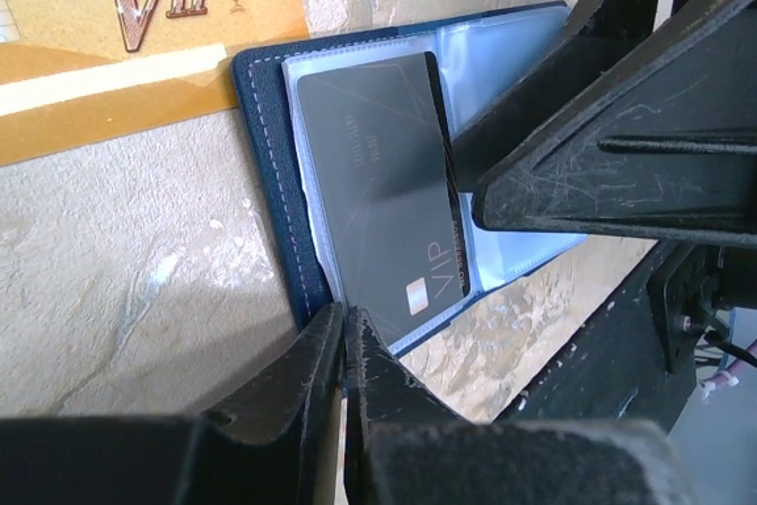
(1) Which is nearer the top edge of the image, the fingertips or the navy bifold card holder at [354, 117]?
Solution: The navy bifold card holder at [354, 117] is nearer the top of the image than the fingertips.
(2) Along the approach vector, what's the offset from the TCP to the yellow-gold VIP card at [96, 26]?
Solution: Ignoring sideways offset, the yellow-gold VIP card at [96, 26] is ahead of the fingertips along the tool axis by 24 millimetres.
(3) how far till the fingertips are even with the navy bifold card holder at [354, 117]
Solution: Depth-wise, along the approach, the navy bifold card holder at [354, 117] lies in front of the fingers by 40 millimetres.
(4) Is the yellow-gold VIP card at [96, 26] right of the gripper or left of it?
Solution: With the gripper as reference, the yellow-gold VIP card at [96, 26] sits to the left.
